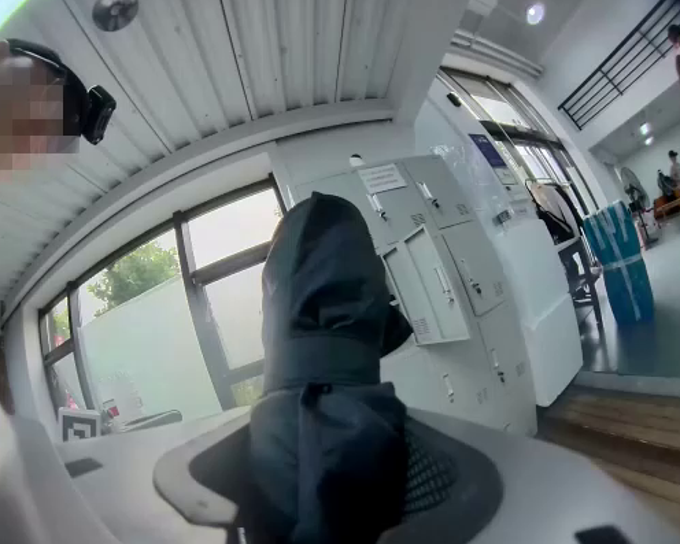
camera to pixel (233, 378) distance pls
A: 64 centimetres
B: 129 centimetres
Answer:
B: 129 centimetres
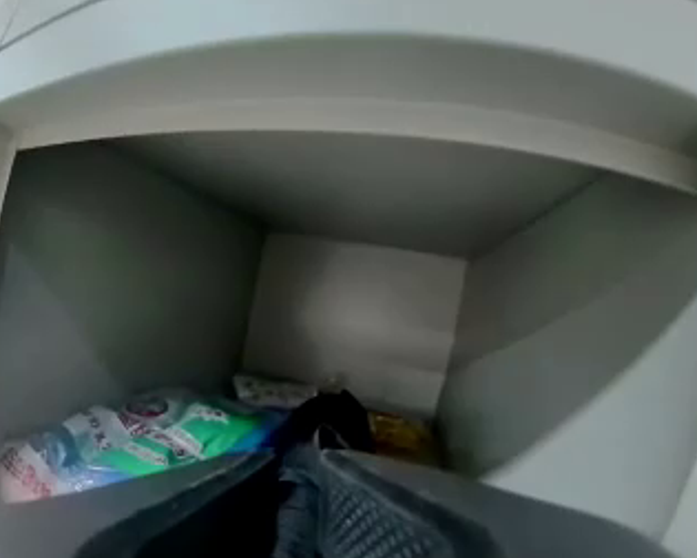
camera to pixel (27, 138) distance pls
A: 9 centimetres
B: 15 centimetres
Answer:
A: 9 centimetres
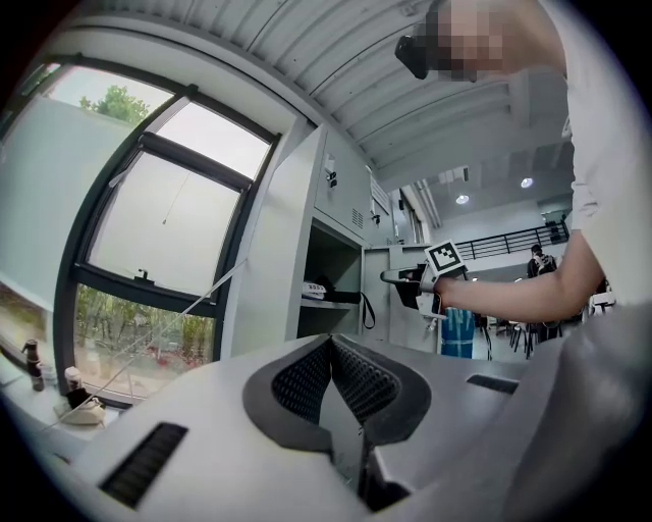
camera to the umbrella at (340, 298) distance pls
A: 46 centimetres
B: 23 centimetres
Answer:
A: 46 centimetres
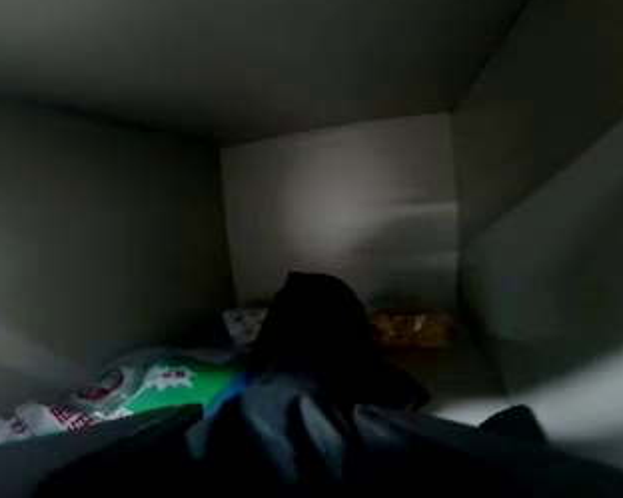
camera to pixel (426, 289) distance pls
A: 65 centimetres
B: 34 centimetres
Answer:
B: 34 centimetres
